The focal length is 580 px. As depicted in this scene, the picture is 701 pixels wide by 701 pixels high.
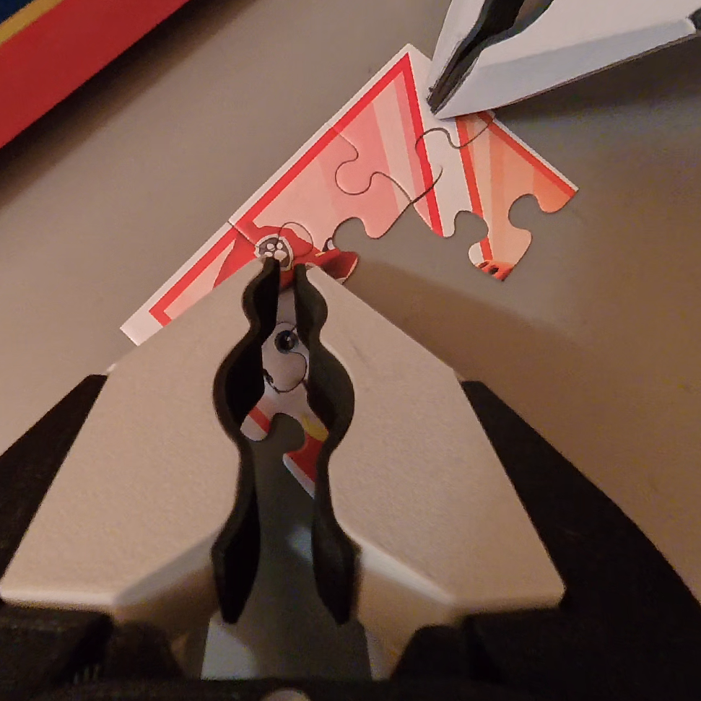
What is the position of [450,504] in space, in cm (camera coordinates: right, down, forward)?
(1.2, 2.0, 7.7)

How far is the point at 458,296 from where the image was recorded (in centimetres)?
16.3

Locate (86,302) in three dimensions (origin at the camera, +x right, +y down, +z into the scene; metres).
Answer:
(-0.067, -0.013, 0.141)

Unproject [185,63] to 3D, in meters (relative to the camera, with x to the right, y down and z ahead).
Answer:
(-0.046, -0.080, 0.156)

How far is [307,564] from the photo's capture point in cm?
14.4

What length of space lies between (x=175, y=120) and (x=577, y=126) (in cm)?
11.9

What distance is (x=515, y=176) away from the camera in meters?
0.17

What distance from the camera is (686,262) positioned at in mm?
180

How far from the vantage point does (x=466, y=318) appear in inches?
6.42

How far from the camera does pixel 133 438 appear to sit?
0.08 meters

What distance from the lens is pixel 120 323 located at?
0.467 ft

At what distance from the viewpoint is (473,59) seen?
14.7cm

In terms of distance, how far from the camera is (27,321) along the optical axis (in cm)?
13.7
